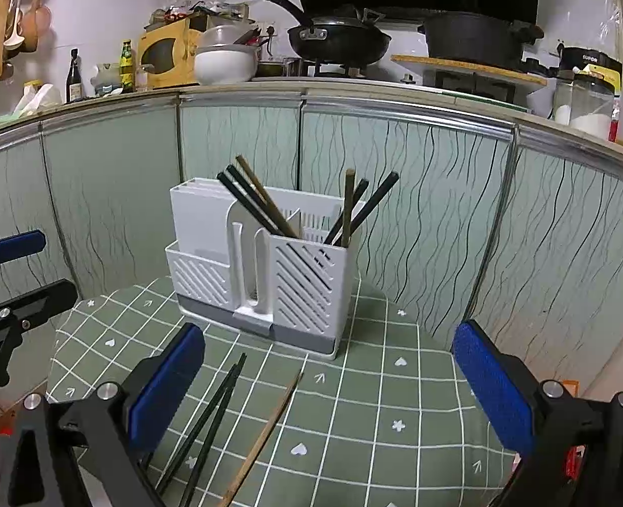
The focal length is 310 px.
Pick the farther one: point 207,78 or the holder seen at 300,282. point 207,78
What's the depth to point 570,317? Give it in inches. 18.9
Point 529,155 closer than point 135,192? yes
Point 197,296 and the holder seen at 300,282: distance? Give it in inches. 6.3
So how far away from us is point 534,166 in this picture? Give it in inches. 16.8
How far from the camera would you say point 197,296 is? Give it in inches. 15.7
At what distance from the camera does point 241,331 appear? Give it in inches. 15.9
